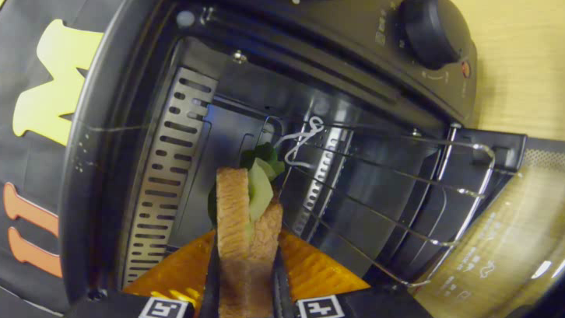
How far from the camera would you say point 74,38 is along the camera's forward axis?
0.400 metres

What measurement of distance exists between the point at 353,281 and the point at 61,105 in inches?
26.22

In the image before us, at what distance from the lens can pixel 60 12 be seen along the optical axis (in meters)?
0.371

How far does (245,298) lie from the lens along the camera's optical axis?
104mm

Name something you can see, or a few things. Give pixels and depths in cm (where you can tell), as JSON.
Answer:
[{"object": "black toaster oven", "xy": [239, 43]}, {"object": "tan-crusted sandwich", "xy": [244, 238], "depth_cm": 11.5}]

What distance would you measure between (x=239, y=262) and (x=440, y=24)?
0.143 meters

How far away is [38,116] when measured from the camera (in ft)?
1.342

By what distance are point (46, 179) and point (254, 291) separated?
65.2 cm

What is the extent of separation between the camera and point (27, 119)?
15.79 inches

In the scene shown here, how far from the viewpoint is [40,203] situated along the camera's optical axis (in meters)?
0.429

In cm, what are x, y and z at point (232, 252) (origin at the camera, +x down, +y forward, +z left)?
(5.1, 11.2, 2.2)

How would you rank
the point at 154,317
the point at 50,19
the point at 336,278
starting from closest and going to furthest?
1. the point at 154,317
2. the point at 336,278
3. the point at 50,19

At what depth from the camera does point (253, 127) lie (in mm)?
278

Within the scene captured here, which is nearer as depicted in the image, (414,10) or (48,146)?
(414,10)

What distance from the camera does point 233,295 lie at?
0.340 feet

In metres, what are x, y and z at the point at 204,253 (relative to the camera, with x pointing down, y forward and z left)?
(0.055, 0.115, 0.037)

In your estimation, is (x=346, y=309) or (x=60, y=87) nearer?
(x=346, y=309)

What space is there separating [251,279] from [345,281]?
44 millimetres
